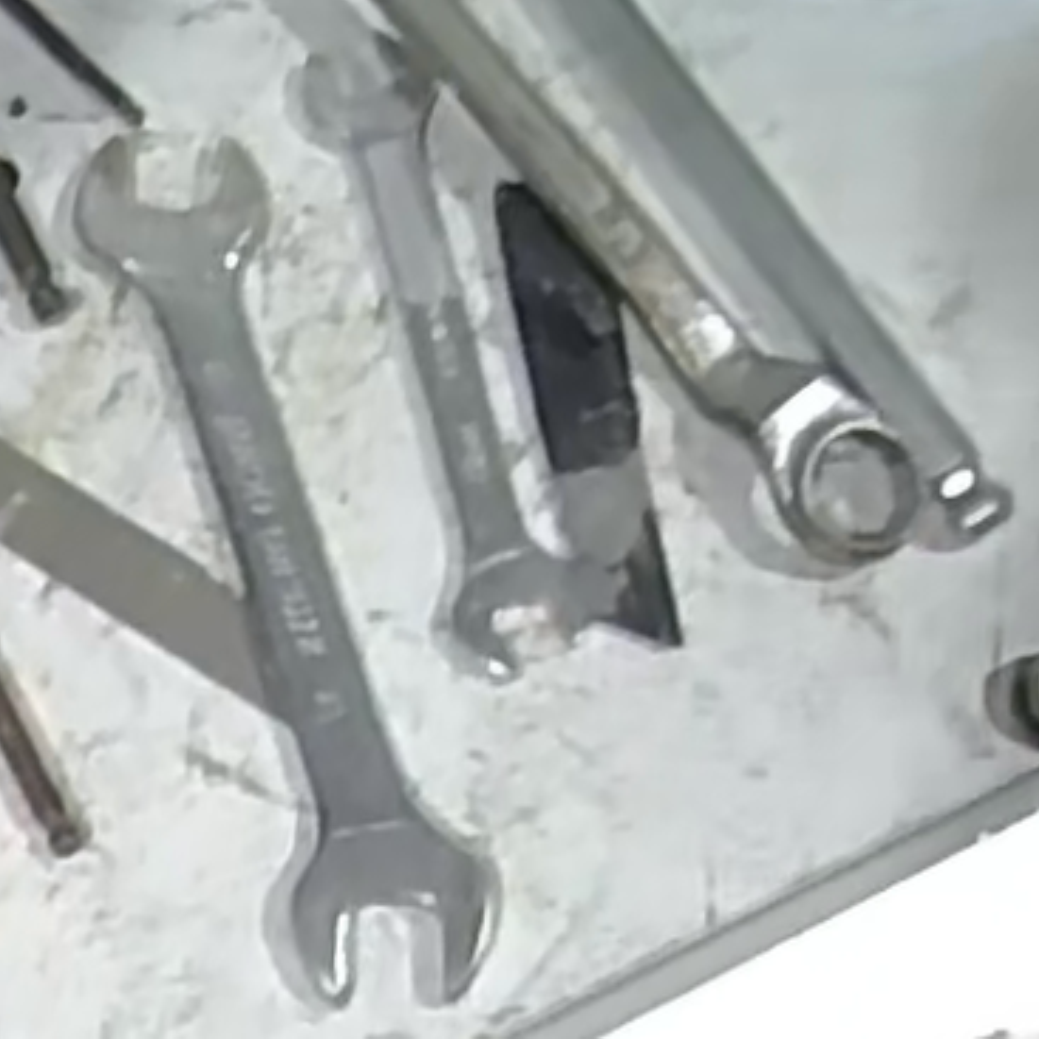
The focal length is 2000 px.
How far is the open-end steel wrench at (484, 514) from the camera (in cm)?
40.6
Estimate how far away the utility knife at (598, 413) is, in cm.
39.9
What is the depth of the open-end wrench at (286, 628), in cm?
38.3
